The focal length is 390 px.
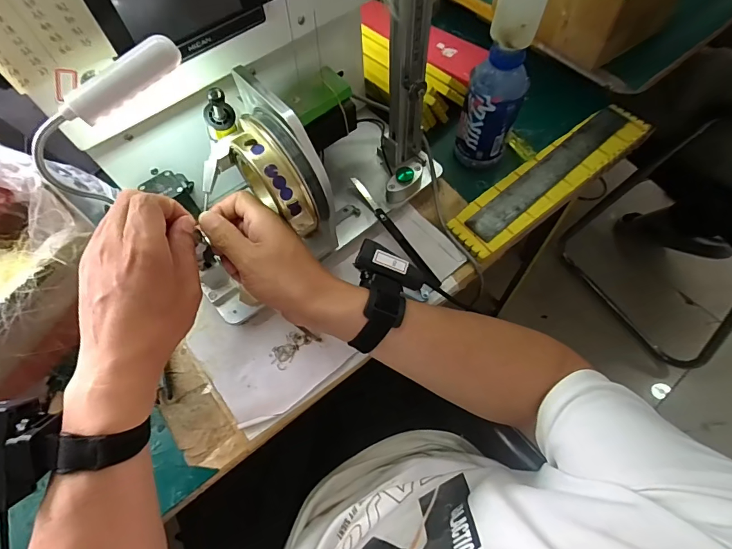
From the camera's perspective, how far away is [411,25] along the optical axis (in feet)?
1.257

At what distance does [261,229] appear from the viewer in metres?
0.344

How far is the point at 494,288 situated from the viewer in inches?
43.38

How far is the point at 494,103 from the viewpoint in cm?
46.5

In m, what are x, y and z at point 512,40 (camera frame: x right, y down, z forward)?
(0.155, -0.247, 0.413)

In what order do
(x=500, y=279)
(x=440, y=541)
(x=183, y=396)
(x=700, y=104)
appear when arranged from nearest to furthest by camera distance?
(x=440, y=541) → (x=183, y=396) → (x=700, y=104) → (x=500, y=279)

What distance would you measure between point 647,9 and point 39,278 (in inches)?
29.30

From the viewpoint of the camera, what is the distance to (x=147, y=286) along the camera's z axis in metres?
0.289

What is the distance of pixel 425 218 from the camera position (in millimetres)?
521

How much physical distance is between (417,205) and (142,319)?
367mm

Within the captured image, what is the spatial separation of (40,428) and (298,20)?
0.417 m

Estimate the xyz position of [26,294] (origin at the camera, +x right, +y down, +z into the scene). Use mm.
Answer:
(-320, 19, 369)

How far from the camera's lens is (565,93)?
0.621m

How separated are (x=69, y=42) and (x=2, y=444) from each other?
290mm

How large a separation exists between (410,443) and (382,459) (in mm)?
43

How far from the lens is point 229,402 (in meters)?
0.428

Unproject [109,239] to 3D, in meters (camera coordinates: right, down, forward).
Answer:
(-0.192, -0.026, 0.293)

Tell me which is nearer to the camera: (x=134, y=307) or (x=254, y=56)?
(x=134, y=307)

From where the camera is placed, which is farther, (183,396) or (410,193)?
(410,193)

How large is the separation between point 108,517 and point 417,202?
0.455 metres

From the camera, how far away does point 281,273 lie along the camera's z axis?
333mm

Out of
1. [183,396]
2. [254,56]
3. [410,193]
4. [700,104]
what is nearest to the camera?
[254,56]

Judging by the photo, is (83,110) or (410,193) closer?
(83,110)
